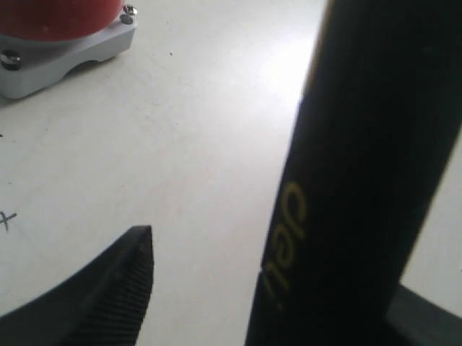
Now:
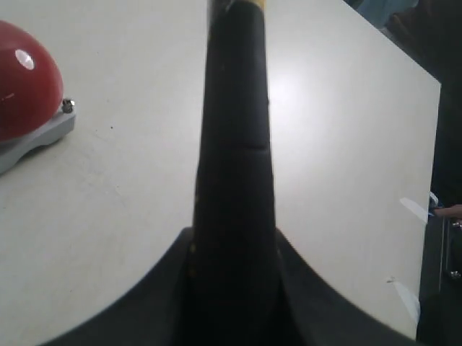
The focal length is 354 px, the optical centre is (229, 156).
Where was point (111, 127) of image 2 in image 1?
[170, 54]
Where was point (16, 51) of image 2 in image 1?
out of view
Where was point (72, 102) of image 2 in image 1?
[134, 10]
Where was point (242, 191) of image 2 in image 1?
moved
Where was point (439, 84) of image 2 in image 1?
out of view
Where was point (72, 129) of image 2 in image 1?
[129, 47]
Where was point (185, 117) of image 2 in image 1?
[252, 55]
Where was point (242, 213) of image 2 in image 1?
moved
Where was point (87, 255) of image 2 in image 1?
[141, 198]
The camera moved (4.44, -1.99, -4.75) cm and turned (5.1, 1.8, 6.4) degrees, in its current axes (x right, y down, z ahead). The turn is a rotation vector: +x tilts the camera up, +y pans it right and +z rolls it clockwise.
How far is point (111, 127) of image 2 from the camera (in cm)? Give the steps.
Match in image 1: (170, 54)
Lens distortion: small
Corrected for the turn = (170, 54) rotated by (-5.1, -1.8, -6.4) degrees = (151, 94)
Disparity in x = 151 − 111 = 40 px
Pixels from centre = 151 − 229 = -78 px
Depth = (focal length × move right − pixels from centre × move ahead) / disparity = (354 × 4.44 − (-78) × (-4.75)) / 40 = (1571.76 − 370.5) / 40 = 1201.26 / 40 = 30.0 cm
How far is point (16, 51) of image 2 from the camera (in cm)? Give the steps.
Match in image 1: out of view, so can't triangulate
Estimated depth ≈ 21.8 cm
